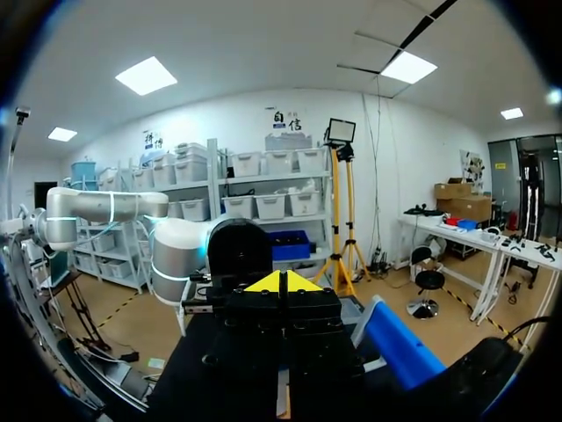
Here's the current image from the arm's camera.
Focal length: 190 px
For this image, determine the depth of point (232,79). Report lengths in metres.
~1.84 m
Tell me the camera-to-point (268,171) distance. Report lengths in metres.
~1.81 m
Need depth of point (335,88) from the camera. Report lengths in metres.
~2.19 m
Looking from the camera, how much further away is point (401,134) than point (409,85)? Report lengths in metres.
~0.53 m
